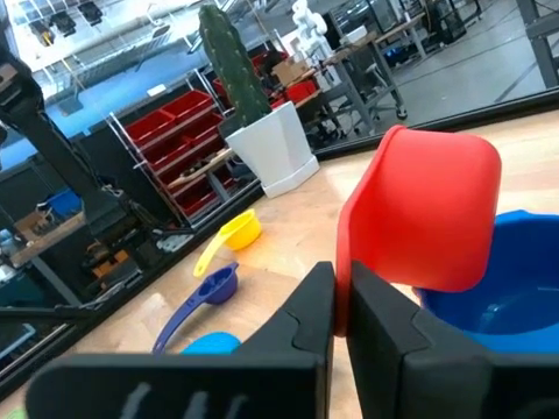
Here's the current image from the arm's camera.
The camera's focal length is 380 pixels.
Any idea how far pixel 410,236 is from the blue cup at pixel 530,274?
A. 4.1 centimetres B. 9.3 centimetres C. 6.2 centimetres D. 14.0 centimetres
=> B.
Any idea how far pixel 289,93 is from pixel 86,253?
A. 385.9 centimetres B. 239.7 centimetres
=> B.
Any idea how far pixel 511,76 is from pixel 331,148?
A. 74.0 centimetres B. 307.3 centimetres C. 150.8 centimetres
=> B.
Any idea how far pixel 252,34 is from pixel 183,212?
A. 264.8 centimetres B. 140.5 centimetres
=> A.
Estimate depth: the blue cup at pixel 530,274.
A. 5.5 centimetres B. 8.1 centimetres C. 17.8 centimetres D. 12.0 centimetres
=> C.
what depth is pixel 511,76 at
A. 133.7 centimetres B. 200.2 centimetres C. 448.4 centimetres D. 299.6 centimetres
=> D.
